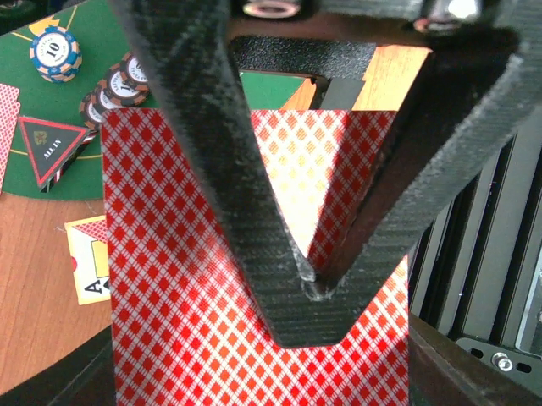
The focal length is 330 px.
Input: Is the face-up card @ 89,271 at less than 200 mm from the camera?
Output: No
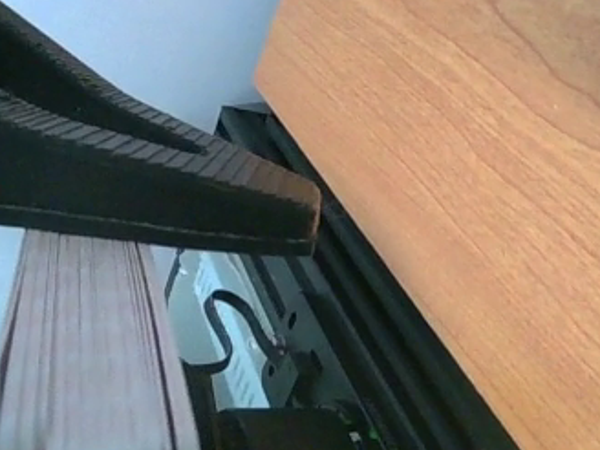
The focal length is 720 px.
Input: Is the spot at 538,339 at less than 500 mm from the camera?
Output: Yes
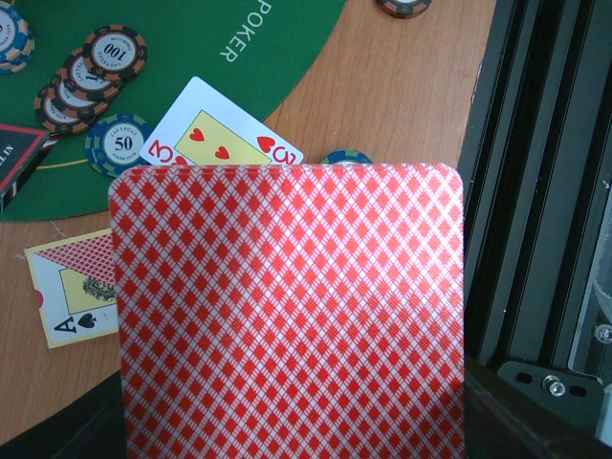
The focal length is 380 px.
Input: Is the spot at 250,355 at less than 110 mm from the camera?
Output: Yes
